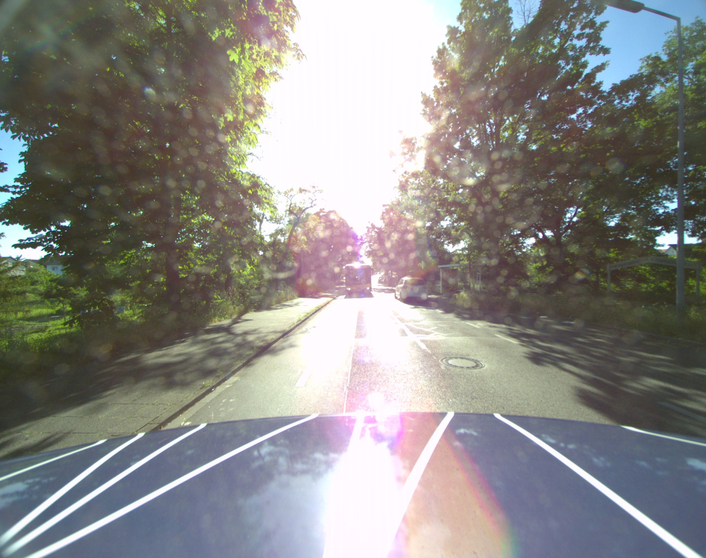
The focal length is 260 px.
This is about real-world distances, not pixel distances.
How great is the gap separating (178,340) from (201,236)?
5446 mm

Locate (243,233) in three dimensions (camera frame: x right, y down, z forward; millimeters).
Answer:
(-3580, -1493, 8764)

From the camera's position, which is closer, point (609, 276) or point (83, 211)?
point (83, 211)

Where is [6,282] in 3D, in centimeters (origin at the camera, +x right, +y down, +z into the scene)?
(-1112, 13, 887)

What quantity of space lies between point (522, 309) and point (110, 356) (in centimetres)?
1338

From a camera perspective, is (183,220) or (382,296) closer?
(183,220)

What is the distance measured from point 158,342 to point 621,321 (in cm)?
1264

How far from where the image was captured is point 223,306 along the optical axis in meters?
10.5

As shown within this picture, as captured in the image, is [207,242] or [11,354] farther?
[207,242]

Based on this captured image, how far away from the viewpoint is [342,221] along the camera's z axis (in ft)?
142

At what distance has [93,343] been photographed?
5619 mm

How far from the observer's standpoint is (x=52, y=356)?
16.2ft

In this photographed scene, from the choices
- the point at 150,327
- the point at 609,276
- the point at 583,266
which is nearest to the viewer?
the point at 150,327

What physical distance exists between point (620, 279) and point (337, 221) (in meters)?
34.3

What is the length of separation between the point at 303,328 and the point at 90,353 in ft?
17.0

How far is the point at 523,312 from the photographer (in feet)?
35.7

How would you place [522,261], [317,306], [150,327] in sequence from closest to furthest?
[150,327] < [317,306] < [522,261]

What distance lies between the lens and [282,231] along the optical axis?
85.1 ft

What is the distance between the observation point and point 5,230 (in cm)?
493

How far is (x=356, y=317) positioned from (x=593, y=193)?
9.71m

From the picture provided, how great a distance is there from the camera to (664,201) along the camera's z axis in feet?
48.8

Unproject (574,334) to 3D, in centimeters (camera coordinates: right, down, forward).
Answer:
(639, 158, 734)

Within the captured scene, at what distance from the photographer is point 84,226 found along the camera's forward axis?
7.96m
